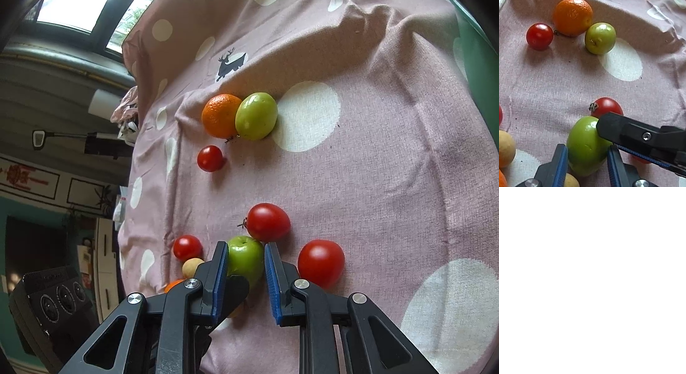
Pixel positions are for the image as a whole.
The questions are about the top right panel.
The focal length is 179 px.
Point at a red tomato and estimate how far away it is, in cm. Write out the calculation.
Position in the image: (607, 107)
Edge pixels: (588, 109), (619, 105)
Apparent span = sqrt((619 - 588)**2 + (109 - 105)**2) = 31 px
Real span ~ 2.6 cm
Distance from the camera = focal length * real span / apparent span = 179 * 2.6 / 31 = 15.0 cm
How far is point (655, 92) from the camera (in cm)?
21.3
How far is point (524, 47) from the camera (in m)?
0.16
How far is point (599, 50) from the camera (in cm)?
18.4
